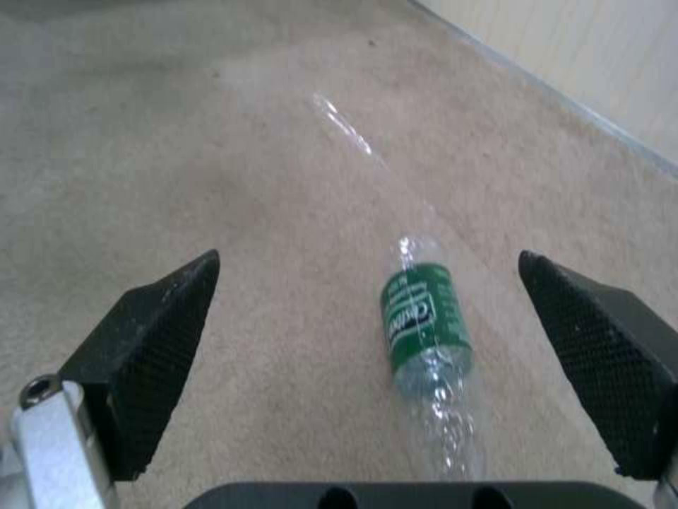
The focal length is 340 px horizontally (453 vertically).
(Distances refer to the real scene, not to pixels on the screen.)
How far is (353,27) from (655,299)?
56.1cm

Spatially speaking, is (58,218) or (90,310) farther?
(58,218)

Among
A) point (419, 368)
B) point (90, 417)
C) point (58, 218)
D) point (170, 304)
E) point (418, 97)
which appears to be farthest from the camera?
point (418, 97)

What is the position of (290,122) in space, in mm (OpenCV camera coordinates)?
(-64, -130, 448)

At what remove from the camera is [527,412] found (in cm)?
27.3

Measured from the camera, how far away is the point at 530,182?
1.460 ft

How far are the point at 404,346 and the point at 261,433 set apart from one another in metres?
0.108

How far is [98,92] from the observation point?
1.382ft

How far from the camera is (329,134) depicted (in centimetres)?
44.5

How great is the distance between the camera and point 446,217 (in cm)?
38.4

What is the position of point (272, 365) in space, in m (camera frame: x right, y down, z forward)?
(-0.052, 0.064, 0.265)

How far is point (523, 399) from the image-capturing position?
0.279 m

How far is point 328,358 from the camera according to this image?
277mm

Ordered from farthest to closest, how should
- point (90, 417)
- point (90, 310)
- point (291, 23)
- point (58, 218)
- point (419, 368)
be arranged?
point (291, 23), point (58, 218), point (90, 310), point (419, 368), point (90, 417)

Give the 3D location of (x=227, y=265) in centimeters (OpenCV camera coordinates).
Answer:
(-10.1, 0.7, 31.1)

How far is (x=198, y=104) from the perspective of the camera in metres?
0.439

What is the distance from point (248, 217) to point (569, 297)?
0.975 feet

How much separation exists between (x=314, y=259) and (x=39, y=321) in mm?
214

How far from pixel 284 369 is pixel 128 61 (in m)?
0.418

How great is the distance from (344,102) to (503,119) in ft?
0.828

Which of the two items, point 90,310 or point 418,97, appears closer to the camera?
point 90,310

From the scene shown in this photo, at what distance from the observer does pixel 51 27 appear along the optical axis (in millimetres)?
482

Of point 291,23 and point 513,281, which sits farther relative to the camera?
point 291,23
